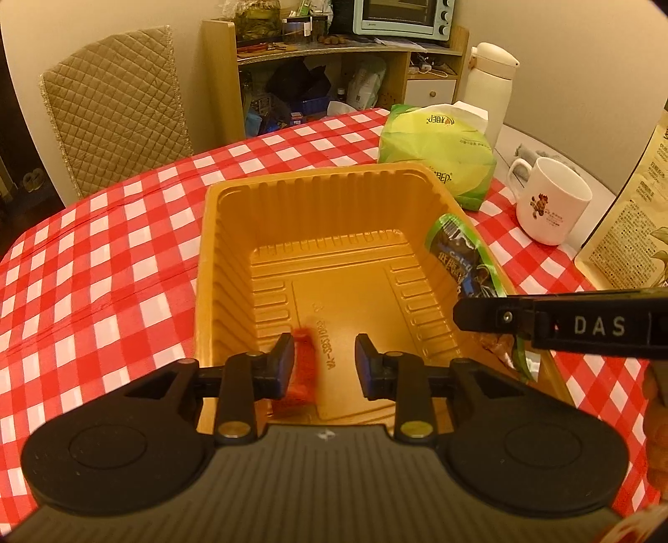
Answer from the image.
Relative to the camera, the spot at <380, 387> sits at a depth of 0.095 m.
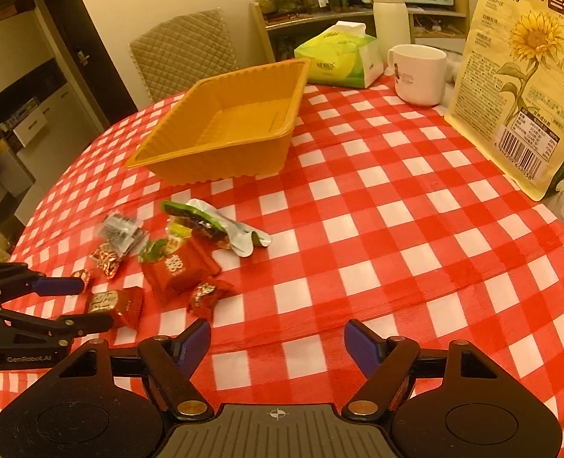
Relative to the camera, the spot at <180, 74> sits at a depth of 1.102 m.
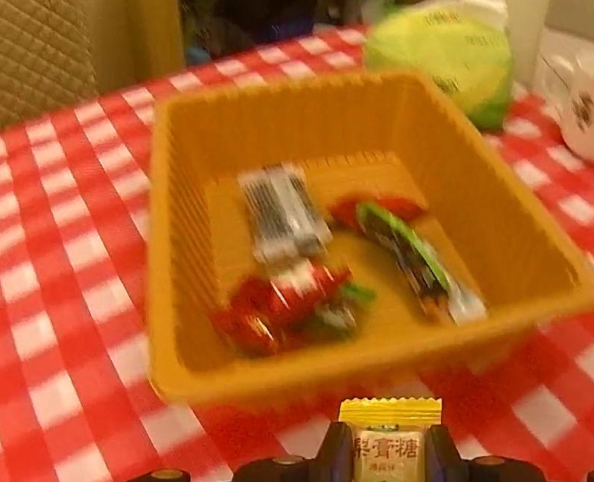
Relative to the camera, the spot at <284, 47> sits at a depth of 0.645 m.
